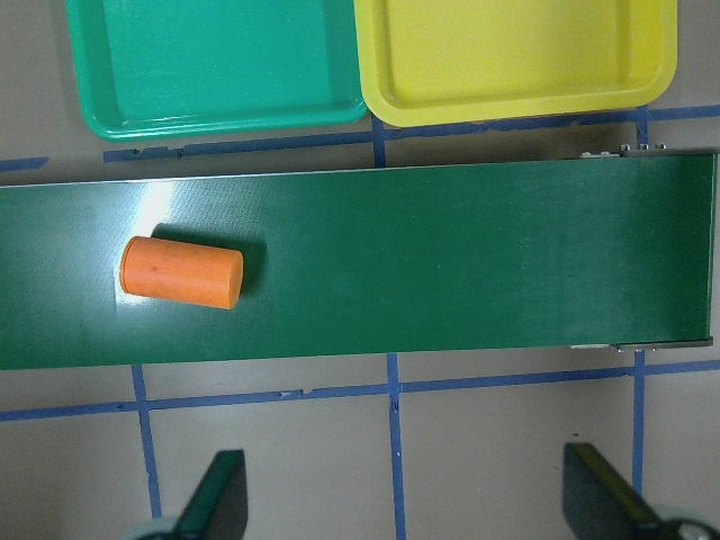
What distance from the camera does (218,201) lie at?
41.1cm

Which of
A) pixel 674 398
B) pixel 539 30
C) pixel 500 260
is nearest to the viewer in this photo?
pixel 500 260

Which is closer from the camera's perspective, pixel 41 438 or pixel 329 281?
pixel 329 281

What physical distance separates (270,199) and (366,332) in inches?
5.14

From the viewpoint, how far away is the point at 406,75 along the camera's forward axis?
1.506 ft

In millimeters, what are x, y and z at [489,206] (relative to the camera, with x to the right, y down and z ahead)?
(100, -50, 409)

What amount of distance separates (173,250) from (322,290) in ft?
0.387

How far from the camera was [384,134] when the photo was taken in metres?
0.469

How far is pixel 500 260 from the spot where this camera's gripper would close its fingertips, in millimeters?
281

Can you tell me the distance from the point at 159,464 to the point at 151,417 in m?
0.050

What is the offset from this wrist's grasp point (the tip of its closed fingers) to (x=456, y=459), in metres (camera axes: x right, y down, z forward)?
(0.082, 0.131, 0.361)

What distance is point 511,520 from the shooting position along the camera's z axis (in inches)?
20.98

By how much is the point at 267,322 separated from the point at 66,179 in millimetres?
234

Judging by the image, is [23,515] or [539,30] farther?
[23,515]

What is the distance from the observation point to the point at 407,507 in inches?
20.88

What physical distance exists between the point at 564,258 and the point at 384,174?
6.19 inches

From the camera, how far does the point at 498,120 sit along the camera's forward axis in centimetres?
46.7

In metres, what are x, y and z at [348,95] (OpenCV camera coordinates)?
(-0.012, -0.154, 0.460)

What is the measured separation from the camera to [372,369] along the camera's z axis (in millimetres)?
505

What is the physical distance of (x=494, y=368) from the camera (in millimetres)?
505

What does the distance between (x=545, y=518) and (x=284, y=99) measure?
0.483 m

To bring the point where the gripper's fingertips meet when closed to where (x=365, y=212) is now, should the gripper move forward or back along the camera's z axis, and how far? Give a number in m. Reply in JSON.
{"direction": "forward", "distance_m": 0.250}

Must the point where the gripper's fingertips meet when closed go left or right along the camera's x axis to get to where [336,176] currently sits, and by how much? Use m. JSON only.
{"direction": "left", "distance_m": 0.032}

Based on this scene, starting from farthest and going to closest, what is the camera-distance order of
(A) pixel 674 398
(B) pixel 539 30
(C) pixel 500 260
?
(A) pixel 674 398, (B) pixel 539 30, (C) pixel 500 260

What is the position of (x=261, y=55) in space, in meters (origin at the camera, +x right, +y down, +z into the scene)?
(-0.088, -0.187, 0.456)

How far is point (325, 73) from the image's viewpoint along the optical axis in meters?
0.458

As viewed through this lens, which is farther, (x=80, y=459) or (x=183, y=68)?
(x=80, y=459)
